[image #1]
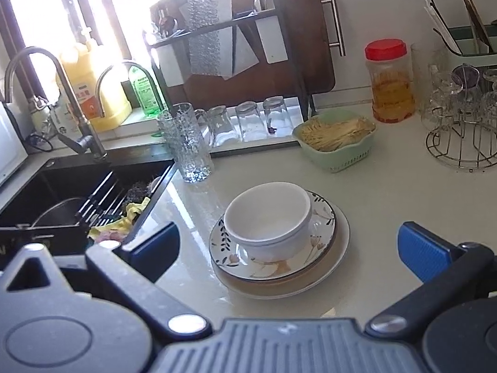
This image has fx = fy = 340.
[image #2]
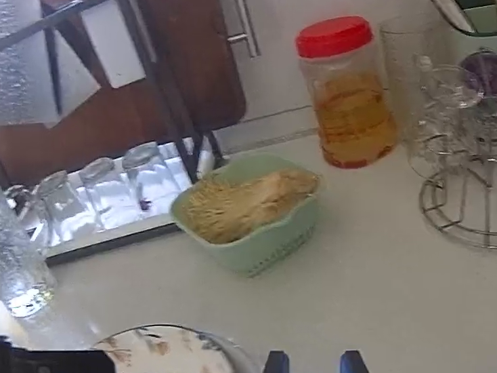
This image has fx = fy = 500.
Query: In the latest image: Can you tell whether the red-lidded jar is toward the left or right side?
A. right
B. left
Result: A
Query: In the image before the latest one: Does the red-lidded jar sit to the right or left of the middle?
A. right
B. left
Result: A
